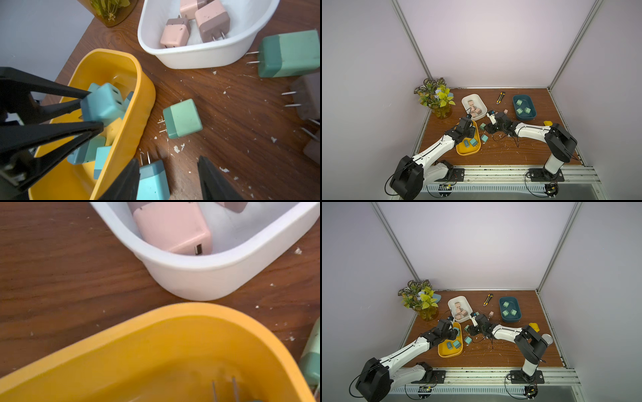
How much further from the camera does the surface at (244,295) appear to be than the surface at (76,382), in cm? Reply in plain English. Answer: The additional distance from the camera to the surface at (244,295), beyond the surface at (76,382), is 5.0 centimeters.
How far do you reckon the surface at (130,387) is from the surface at (6,342), in cm? Reply in plain English. Answer: Between the surface at (130,387) and the surface at (6,342), the distance is 9.1 centimeters.
Guess how far the surface at (130,387) is from the lens. Report lengths in cm. Reply in plain English. Answer: The surface at (130,387) is at a depth of 16.1 centimeters.
Report the point-to-point distance between the surface at (36,268) and the surface at (76,382). Report lengths in cm. Reply in plain English. Answer: Measured point to point, the surface at (36,268) and the surface at (76,382) are 11.2 centimeters apart.
Of the surface at (269,365) and the surface at (6,342), which has the smaller depth? Reply in plain English. Answer: Comparing the surface at (269,365) and the surface at (6,342), the smaller distance from the camera belongs to the surface at (269,365).
I'm trying to tell which is farther from the camera, the surface at (34,384) or the surface at (36,268). Reply in plain English. Answer: For the surface at (34,384) versus the surface at (36,268), the deeper object is the surface at (36,268).
In the actual world, the surface at (269,365) is how far from the surface at (244,295), in cm? Reply in plain English. Answer: The surface at (269,365) and the surface at (244,295) are 8.0 centimeters apart.
